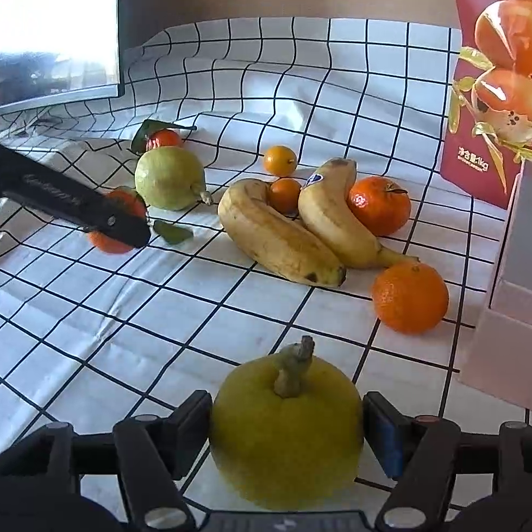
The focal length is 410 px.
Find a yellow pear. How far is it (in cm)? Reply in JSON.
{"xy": [286, 426], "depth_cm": 10.7}
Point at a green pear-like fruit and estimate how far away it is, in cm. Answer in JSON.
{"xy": [168, 176], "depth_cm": 31.7}
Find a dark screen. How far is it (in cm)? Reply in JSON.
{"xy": [24, 46], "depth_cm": 42.0}
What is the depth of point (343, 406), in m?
0.11
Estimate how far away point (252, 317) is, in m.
0.24
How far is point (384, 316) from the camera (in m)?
0.22
